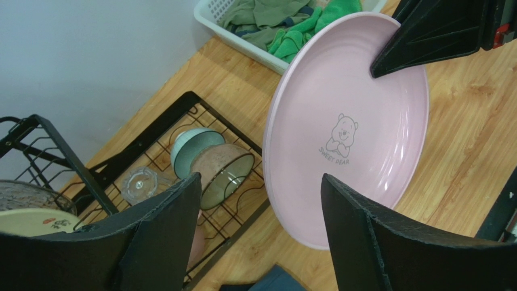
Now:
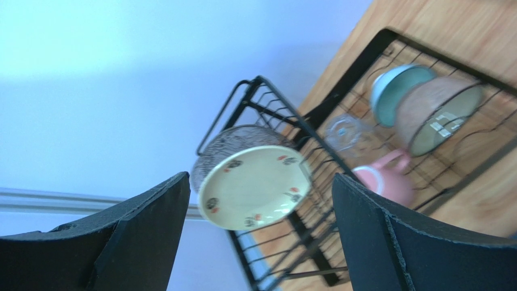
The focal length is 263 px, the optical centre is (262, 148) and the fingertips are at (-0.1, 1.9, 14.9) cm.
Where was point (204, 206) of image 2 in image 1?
out of view
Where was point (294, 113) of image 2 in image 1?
[76, 168]
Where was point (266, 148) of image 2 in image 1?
[25, 212]
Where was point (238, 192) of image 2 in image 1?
out of view
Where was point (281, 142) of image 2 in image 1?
[53, 201]
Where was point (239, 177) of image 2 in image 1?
out of view
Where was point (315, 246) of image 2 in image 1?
out of view
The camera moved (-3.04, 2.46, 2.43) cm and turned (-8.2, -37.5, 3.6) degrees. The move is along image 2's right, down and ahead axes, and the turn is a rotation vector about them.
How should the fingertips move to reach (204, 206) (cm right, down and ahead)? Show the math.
Same point in image 1: out of view, so can't triangulate
Depth by eye ≈ 33.5 cm
Right of the camera = (x - centre x) × depth / focal length = (204 - 262) × 33.5 / 263 = -7.4 cm
Down from the camera = (y - centre y) × depth / focal length = (206 - 148) × 33.5 / 263 = 7.4 cm
Offset = (right, down, depth) - fingertips = (-7.4, 7.4, 33.5) - (-0.1, 1.9, 14.9) = (-7.3, 5.5, 18.6) cm
Is that point where the fingertips would close? no
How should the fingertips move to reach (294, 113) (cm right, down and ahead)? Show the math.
Same point in image 1: (76, 168)
Lens distortion: small, but the parallax is too slight for a reliable depth
Depth by eye ≈ 36.0 cm
Right of the camera = (x - centre x) × depth / focal length = (294 - 262) × 36.0 / 263 = 4.4 cm
Down from the camera = (y - centre y) × depth / focal length = (113 - 148) × 36.0 / 263 = -4.8 cm
Offset = (right, down, depth) - fingertips = (4.4, -4.8, 36.0) - (-0.1, 1.9, 14.9) = (4.5, -6.7, 21.1) cm
Is that point where the fingertips would close? no
